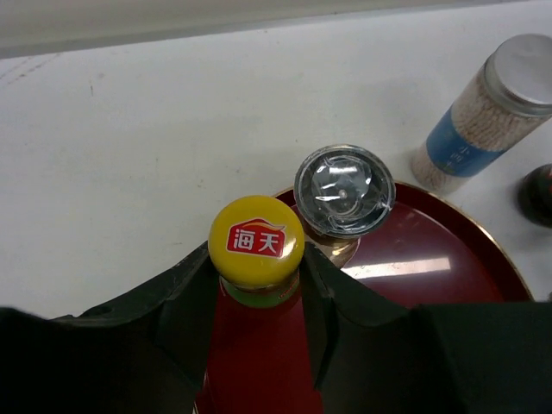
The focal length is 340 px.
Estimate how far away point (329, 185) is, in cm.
21.0
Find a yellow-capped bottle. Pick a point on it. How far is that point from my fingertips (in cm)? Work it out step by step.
Where the fingertips would meet: at (258, 249), depth ~ 14.9 cm
Yellow-capped bottle: at (255, 236), depth ~ 11.8 cm
Forward = object depth - fingertip depth = 11.8 - 14.9 = -3.1 cm
Right of the fingertips ~ 0.0 cm
Down from the fingertips ~ -0.8 cm
Total distance = sqrt(forward**2 + right**2 + down**2) = sqrt((-3.1)**2 + 0.0**2 + (-0.8)**2) = 3.2 cm
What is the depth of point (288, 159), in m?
0.367
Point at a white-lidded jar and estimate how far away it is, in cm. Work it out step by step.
Position in the image: (504, 103)
Edges: (462, 92), (521, 138)
Apparent size = sqrt((521 - 462)**2 + (138 - 92)**2) = 75 px
Physical size ~ 5.4 cm
Depth = focal length * physical size / apparent size = 340 * 5.4 / 75 = 24.5 cm
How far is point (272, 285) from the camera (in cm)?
11.8
